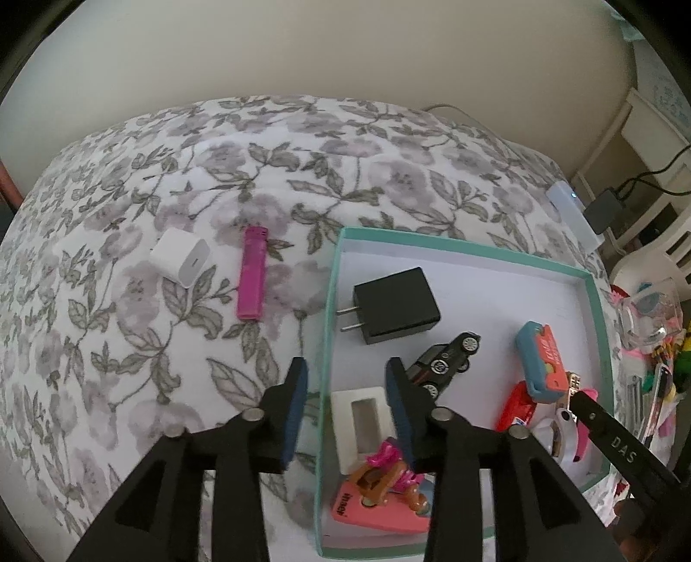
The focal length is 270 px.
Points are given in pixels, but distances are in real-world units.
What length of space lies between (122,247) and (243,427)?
0.885ft

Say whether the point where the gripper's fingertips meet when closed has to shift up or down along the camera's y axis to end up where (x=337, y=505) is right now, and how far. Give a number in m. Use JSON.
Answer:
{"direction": "down", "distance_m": 0.091}

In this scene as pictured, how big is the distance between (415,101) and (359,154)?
0.715 ft

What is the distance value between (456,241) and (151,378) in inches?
10.71

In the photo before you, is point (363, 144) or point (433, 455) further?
point (363, 144)

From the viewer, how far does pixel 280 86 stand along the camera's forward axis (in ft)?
1.135

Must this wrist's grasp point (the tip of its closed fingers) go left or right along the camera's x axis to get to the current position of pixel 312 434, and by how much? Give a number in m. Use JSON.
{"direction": "left", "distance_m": 0.021}

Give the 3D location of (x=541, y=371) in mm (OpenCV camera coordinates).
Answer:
(144, 54, 149)

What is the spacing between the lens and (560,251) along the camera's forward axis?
253 mm

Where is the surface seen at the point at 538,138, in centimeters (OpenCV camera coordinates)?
(38.5, -31.4, 34.9)

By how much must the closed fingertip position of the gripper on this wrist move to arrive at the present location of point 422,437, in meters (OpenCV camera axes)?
(0.024, 0.008, -0.060)

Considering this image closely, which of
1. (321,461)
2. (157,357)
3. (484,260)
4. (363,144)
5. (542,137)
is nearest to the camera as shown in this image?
(321,461)

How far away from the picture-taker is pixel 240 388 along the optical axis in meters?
0.172

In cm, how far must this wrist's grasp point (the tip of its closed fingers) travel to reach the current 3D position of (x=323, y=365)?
2.7

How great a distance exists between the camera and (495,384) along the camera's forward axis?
0.596 feet

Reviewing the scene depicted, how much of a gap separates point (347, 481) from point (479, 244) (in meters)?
0.202

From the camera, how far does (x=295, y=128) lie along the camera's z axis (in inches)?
11.56

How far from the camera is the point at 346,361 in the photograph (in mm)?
183

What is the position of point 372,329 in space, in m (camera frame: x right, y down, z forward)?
(0.018, 0.020, 0.167)

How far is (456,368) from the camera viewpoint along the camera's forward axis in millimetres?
157

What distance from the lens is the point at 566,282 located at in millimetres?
226

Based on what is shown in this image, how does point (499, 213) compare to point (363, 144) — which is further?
point (363, 144)

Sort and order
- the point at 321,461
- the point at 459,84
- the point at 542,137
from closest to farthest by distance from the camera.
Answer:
the point at 321,461, the point at 459,84, the point at 542,137

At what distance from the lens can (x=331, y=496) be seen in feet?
0.467

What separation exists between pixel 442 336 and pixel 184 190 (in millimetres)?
296

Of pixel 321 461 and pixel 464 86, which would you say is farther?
pixel 464 86

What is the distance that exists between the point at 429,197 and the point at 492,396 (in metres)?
0.203
